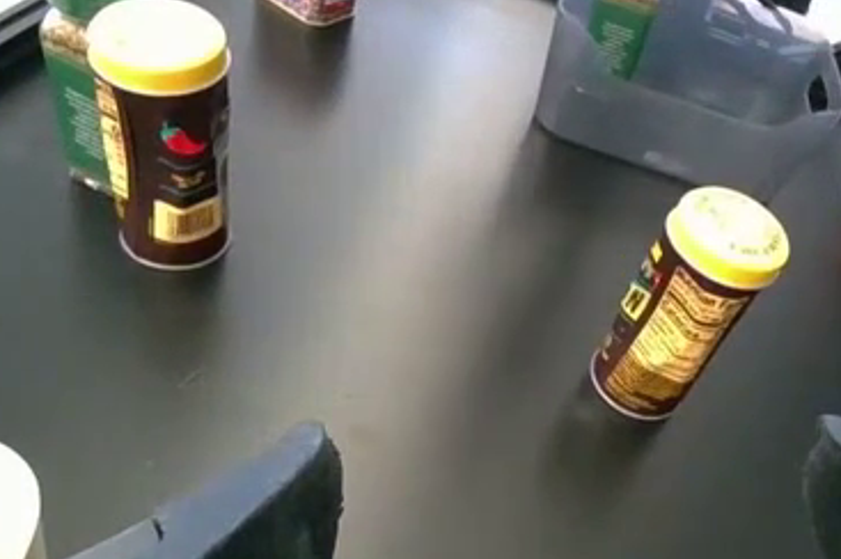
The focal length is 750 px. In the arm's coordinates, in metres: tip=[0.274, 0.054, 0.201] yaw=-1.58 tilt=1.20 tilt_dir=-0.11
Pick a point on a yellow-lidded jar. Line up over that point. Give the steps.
Yellow-lidded jar: at (713, 262)
Going straight down, the gripper lands: below the image
Error right in the image ≈ 0.097 m
Error up in the image ≈ 0.184 m
Image right, in the arm's axes = (cos(yaw), sin(yaw)) = (cos(-1.58), sin(-1.58)) = (-0.009, -1.000)
Image up, in the arm's axes = (-sin(yaw), cos(yaw)) = (1.000, -0.009)
Move = error right × image right + error up × image up = 0.097 × (-0.009, -1.000) + 0.184 × (1.000, -0.009) = (0.183, -0.099) m
Goal = tip + move = (0.274, 0.054) + (0.183, -0.099) = (0.457, -0.045) m
Length of the move = √(0.183² + (-0.099)²) = 0.208 m
Lined up to begin with (within 0.02 m)? 0.208 ≥ 0.02, so no
